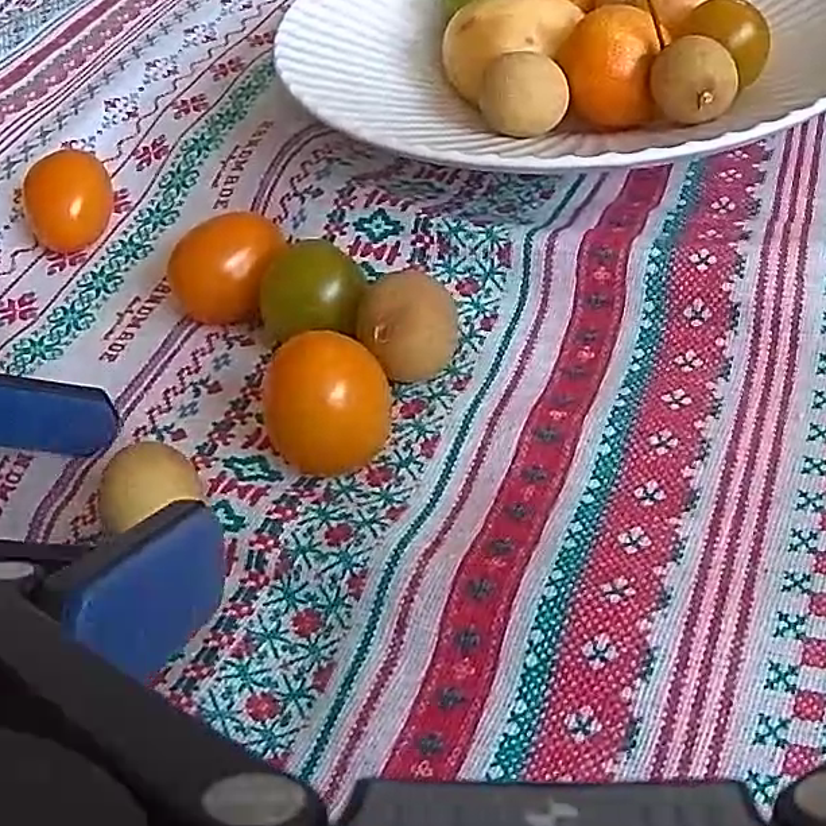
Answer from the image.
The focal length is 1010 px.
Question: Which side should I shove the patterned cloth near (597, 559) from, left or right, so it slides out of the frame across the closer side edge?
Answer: left

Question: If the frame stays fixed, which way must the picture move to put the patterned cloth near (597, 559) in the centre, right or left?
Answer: left

